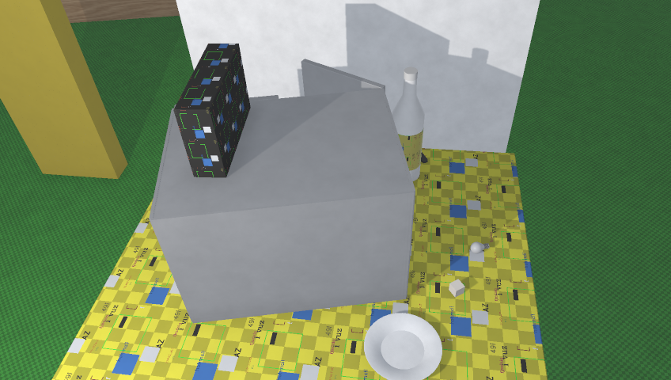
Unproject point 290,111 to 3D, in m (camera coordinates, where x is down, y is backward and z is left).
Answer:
(-0.159, -1.078, 0.090)

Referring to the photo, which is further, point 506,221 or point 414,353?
point 506,221

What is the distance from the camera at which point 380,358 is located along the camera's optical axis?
39.39 inches

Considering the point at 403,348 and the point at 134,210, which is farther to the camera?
the point at 134,210

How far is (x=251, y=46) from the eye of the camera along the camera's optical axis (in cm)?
149.4

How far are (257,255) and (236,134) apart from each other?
0.229 meters

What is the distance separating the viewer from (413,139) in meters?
1.261

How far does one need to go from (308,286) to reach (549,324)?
3.467ft

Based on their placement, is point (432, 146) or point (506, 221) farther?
point (432, 146)

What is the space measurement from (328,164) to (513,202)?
1.834 ft

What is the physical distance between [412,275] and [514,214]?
30.8cm

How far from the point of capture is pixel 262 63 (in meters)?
1.527

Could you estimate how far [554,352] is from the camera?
1.669 meters

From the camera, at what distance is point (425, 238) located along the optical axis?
121.7cm

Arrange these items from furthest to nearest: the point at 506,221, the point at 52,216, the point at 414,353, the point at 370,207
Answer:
the point at 52,216 → the point at 506,221 → the point at 414,353 → the point at 370,207

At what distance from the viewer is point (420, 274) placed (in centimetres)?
114.5

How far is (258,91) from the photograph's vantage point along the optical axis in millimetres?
1596

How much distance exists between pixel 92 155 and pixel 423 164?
1.537 meters

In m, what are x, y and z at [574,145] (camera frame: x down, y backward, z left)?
(-0.200, -2.389, -1.065)

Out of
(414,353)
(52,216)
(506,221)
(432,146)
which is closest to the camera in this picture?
(414,353)

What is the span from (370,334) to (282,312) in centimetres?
18.8

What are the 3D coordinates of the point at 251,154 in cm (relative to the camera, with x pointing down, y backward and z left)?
(-6.5, -98.3, 15.5)

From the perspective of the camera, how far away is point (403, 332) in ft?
3.417
